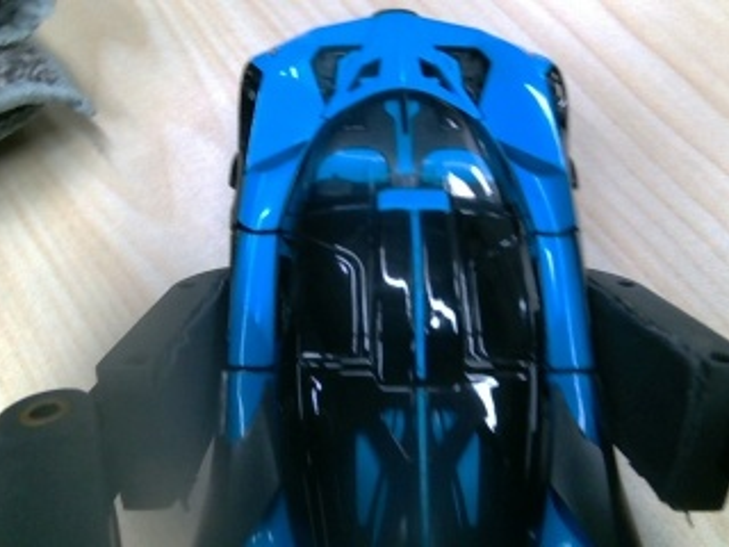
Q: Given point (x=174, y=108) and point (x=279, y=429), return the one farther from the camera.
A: point (x=174, y=108)
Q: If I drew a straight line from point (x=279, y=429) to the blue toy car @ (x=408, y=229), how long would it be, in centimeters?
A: 3.5
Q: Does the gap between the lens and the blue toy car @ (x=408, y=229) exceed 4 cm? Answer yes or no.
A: Yes.
